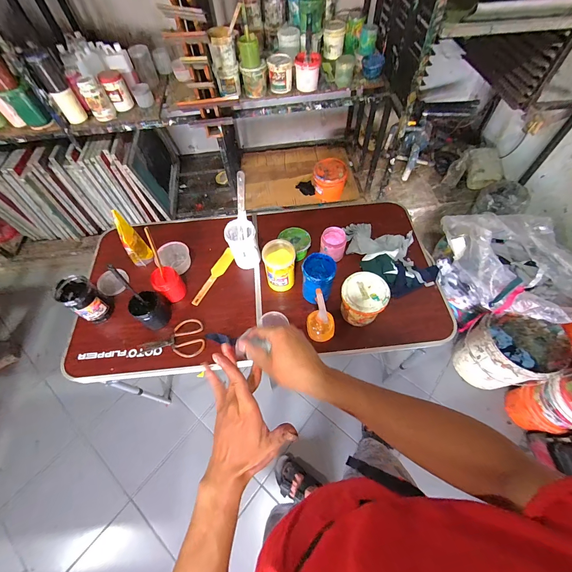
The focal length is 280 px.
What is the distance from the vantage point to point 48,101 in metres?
1.259

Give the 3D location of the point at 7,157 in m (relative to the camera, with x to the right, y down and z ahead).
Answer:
(-1.389, -0.643, 1.412)

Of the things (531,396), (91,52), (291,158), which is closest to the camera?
(531,396)

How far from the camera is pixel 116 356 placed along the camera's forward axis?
2.808 ft

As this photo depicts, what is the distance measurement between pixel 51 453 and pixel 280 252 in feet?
4.858

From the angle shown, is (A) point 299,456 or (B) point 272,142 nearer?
(A) point 299,456

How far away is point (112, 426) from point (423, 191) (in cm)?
220.4

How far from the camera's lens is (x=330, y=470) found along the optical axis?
120.5 cm

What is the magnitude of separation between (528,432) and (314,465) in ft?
3.112

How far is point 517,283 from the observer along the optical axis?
109.3cm

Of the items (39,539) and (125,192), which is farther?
(125,192)

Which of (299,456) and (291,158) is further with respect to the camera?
(291,158)

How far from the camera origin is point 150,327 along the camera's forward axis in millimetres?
853

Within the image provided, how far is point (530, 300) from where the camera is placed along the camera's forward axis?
1092mm

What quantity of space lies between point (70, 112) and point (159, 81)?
488 mm

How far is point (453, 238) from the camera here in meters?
1.269

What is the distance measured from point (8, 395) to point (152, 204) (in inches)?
49.85

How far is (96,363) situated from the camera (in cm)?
84.9

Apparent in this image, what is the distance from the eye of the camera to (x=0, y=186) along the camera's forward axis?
1.490 meters

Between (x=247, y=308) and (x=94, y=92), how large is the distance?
4.059ft

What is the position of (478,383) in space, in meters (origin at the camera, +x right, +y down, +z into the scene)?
(0.903, 0.456, 1.326)

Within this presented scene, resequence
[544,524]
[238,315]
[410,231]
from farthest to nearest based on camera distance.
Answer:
1. [410,231]
2. [238,315]
3. [544,524]

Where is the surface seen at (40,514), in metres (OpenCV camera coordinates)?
(-1.052, 0.977, 1.211)
